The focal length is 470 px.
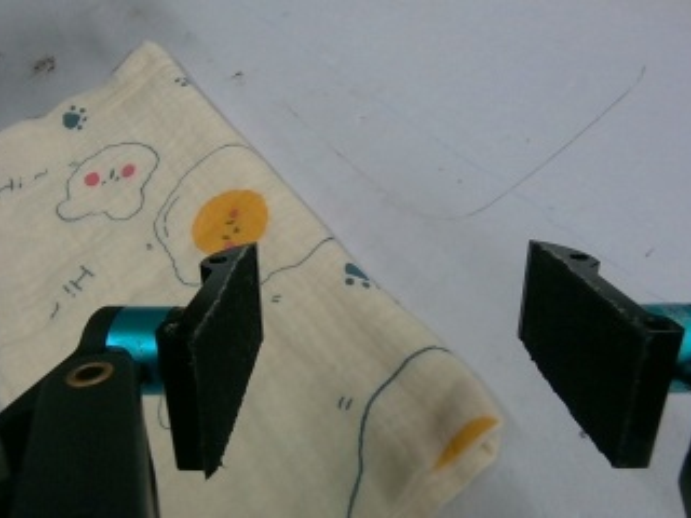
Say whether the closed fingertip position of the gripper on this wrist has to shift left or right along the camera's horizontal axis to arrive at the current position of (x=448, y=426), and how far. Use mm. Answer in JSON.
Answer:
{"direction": "right", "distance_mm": 25}

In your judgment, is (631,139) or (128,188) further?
(128,188)

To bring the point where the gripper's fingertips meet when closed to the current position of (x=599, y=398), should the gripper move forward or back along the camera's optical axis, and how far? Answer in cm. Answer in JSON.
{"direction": "back", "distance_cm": 3.7}

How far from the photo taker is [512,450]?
14.8 centimetres

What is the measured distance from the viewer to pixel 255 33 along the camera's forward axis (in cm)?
29.2

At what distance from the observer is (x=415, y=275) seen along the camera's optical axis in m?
0.19

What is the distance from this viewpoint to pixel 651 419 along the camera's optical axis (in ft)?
0.23

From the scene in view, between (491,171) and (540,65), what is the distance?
71 millimetres

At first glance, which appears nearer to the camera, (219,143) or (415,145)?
(415,145)

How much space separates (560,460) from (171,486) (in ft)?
0.42

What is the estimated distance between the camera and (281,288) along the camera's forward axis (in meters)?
0.19

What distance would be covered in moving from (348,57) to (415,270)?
143 mm

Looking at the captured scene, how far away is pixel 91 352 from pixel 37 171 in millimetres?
243

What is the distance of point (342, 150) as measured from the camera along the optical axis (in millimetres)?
227

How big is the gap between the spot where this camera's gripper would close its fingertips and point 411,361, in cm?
6.4

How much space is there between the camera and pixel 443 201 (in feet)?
0.66

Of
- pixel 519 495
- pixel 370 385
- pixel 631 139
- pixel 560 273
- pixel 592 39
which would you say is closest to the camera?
pixel 560 273

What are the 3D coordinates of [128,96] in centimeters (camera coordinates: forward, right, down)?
(28.5, -13.3, -10.0)

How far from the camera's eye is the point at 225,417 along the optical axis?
0.08 m

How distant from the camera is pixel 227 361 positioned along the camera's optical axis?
0.275 ft

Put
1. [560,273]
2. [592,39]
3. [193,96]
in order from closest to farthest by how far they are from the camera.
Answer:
1. [560,273]
2. [592,39]
3. [193,96]

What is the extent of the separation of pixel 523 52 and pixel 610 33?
43 millimetres

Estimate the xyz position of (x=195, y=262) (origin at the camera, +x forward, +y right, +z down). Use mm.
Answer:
(209, -67, 1)

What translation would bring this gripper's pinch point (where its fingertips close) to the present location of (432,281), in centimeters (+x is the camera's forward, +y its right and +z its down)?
(7.1, 2.6, 0.2)

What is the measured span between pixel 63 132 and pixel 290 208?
0.17 meters

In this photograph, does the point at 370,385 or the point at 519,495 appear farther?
the point at 370,385

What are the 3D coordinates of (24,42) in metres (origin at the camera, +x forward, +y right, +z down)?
(0.345, -0.239, -0.162)
